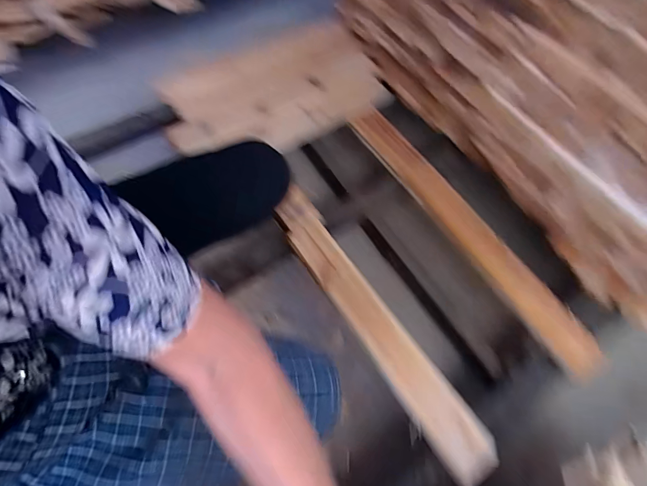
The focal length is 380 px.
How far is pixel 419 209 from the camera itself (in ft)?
2.751

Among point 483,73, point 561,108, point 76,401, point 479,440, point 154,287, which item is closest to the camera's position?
point 154,287

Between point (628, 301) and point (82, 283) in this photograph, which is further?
point (628, 301)

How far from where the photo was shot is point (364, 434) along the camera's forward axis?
2.153ft

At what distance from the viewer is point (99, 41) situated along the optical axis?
2.872ft

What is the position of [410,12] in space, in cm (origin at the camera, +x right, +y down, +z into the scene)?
(18.6, -49.2, 81.8)

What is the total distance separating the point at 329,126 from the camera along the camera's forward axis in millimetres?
891

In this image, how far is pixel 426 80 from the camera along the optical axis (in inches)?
34.31

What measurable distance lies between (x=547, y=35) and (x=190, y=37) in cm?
77.3

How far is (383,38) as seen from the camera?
90.3 cm

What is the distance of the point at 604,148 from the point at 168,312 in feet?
2.332

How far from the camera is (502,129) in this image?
775 millimetres

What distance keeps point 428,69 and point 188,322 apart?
800 millimetres

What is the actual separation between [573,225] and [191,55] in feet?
3.045

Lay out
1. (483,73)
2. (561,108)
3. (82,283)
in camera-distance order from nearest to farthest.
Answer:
(82,283), (561,108), (483,73)

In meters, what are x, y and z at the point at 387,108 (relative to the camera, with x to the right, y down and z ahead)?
(0.160, -0.340, 0.965)

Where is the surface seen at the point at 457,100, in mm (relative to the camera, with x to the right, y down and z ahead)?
(293, -310, 835)

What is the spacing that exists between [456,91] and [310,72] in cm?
34.0

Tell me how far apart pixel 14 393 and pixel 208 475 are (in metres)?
0.203

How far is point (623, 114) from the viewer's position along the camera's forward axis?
582 millimetres

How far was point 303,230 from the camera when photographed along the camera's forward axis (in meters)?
0.747

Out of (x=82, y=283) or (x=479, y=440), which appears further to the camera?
(x=479, y=440)
